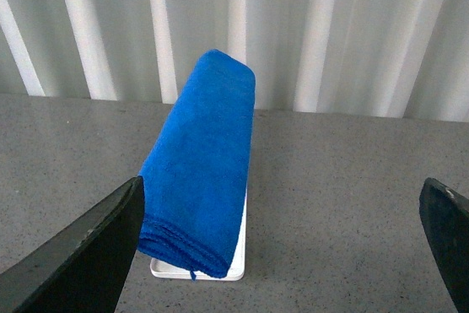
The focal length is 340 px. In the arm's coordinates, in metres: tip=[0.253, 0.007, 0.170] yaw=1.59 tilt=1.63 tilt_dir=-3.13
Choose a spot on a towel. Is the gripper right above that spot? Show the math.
Towel: at (203, 162)
Spot straight below the gripper: below the image
Gap right in the image ≈ -0.046 m
Gap up in the image ≈ 0.179 m
Image right, in the arm's axes = (cos(yaw), sin(yaw)) = (cos(1.59), sin(1.59)) = (-0.019, 1.000)
Image up, in the arm's axes = (-sin(yaw), cos(yaw)) = (-1.000, -0.019)
Move = gap right × image right + gap up × image up = -0.046 × (-0.019, 1.000) + 0.179 × (-1.000, -0.019) = (-0.178, -0.049) m
Goal = tip + move = (0.253, 0.007) + (-0.178, -0.049) = (0.075, -0.042) m
Distance to move = √((-0.178)² + (-0.049)²) = 0.185 m
Lined up (within 0.02 m)? 0.185 ≥ 0.02, so no
